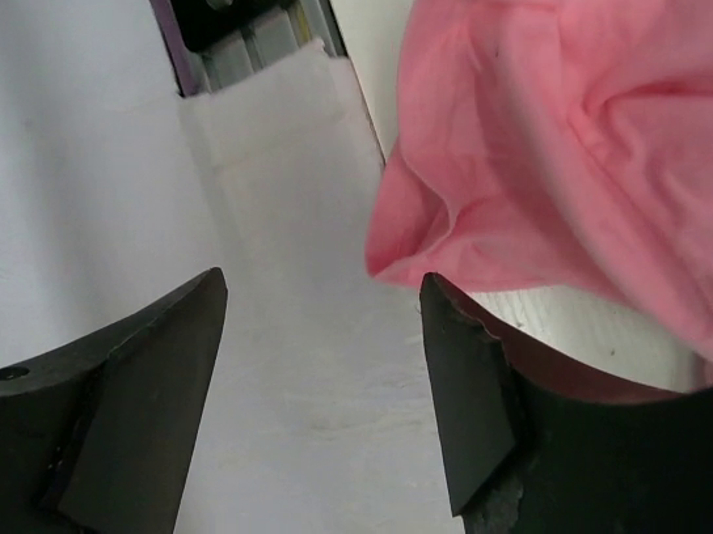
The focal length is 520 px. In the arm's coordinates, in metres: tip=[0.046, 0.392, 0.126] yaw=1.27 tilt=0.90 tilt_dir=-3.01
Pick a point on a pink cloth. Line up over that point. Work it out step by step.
Pink cloth: pixel (581, 147)
Going straight down, the gripper lands at: (424, 247)
Error right in the image ~ 0.063 m
Error up in the image ~ 0.045 m
Image right, in the arm's axes = (cos(yaw), sin(yaw)) = (cos(1.27), sin(1.27)) = (0.296, 0.955)
Image up, in the arm's axes = (-sin(yaw), cos(yaw)) = (-0.955, 0.296)
Move = error right * image right + error up * image up = 0.063 * (0.296, 0.955) + 0.045 * (-0.955, 0.296) = (-0.024, 0.073) m
Target = tip + move = (0.046, 0.392) + (-0.024, 0.073) = (0.022, 0.465) m
Length of the move = sqrt((-0.024)**2 + 0.073**2) = 0.077 m
Already lined up (within 0.02 m)? 0.077 >= 0.02, so no
